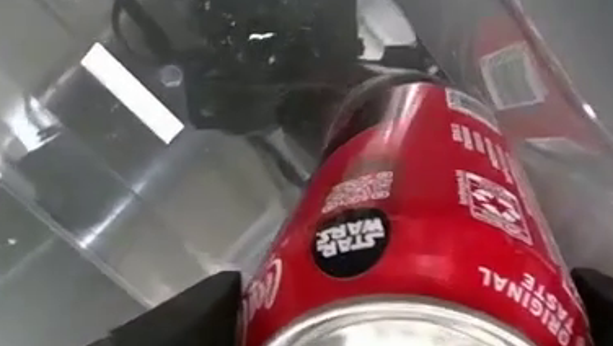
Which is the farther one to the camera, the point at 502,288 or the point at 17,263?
the point at 17,263

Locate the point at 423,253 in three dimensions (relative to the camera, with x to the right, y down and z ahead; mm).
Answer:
(18, 12, 79)

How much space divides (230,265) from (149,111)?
0.07m

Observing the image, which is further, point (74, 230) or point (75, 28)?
point (74, 230)

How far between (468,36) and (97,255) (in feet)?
0.53

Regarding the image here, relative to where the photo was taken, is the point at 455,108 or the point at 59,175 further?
the point at 59,175

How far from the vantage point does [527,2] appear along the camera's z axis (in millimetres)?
184

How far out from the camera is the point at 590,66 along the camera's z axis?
0.629 feet

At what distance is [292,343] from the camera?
0.08 m

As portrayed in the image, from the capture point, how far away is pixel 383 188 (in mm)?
94

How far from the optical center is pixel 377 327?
3.08 inches

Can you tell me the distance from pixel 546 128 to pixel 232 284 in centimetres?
15.1

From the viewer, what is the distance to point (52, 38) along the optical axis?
18.6cm

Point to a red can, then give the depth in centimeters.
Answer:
(414,258), 7.8 centimeters

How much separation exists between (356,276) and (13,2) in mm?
161

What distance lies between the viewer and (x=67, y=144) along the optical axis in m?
0.20

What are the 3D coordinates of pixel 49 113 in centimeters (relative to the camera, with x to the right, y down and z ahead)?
(-8.9, -2.0, 19.3)

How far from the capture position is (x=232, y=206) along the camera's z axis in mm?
205
